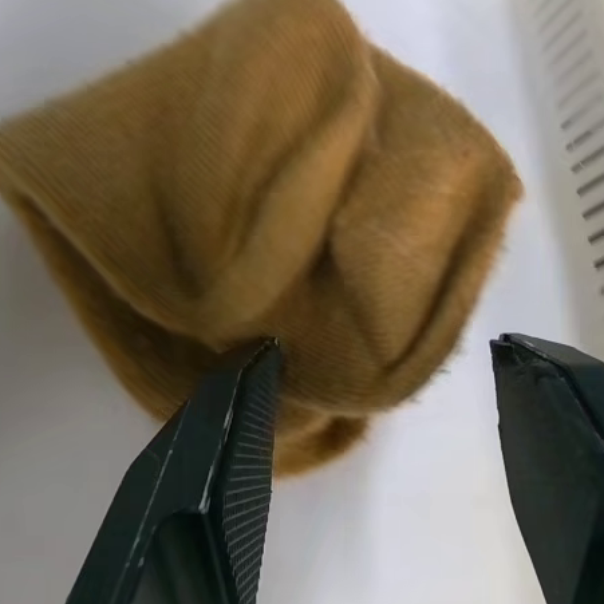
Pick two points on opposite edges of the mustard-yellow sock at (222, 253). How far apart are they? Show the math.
Real size ≈ 8.9 cm
Edges: (92, 337), (458, 102)
Size in the image = √((458 − 92)² + (337 − 102)²) = 435 px
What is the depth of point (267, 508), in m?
0.08
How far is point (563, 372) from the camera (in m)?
0.07
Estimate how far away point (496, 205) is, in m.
0.11
